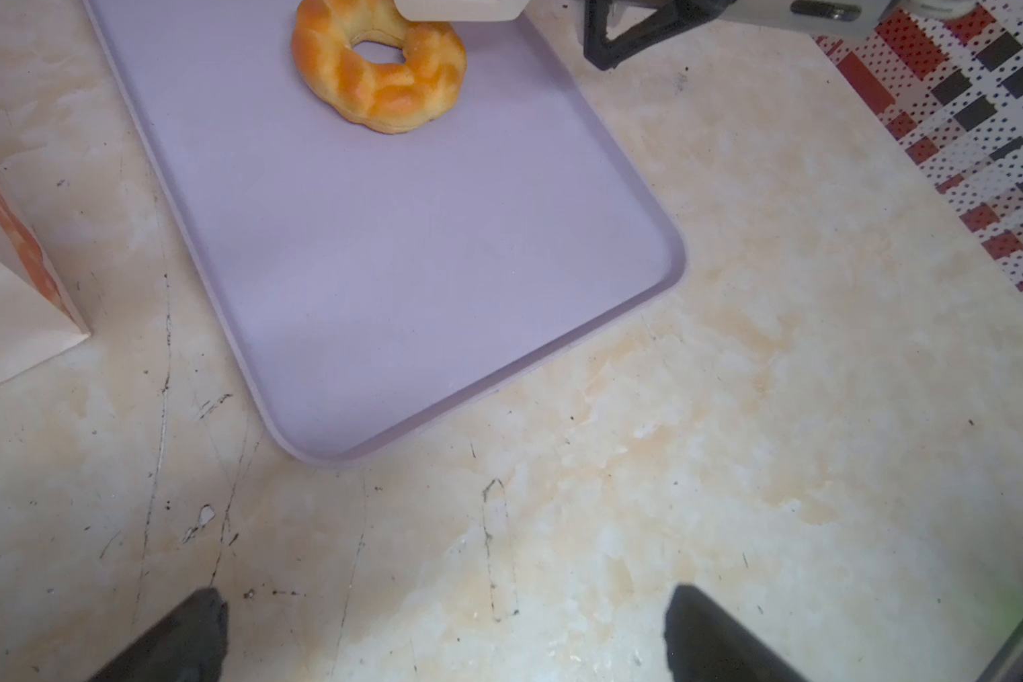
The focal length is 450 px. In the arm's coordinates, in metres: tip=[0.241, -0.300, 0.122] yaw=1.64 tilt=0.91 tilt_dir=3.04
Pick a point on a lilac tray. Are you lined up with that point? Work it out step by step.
Lilac tray: pixel (406, 265)
Where the gripper would land if lowered straight down: (385, 597)
Error right in the picture ~ 0.004 m
Error up in the picture ~ 0.153 m
Picture right, in the arm's axes = (cos(yaw), sin(yaw)) = (cos(1.64), sin(1.64)) = (-0.069, 0.998)
Picture up, in the arm's axes = (-sin(yaw), cos(yaw)) = (-0.998, -0.069)
Move = error right * picture right + error up * picture up = 0.004 * (-0.069, 0.998) + 0.153 * (-0.998, -0.069) = (-0.153, -0.007) m
Target = tip + move = (0.241, -0.300) + (-0.153, -0.007) = (0.088, -0.307) m
Distance to move = sqrt((-0.153)**2 + (-0.007)**2) = 0.153 m
Lined up (within 0.02 m)? 0.153 >= 0.02, so no
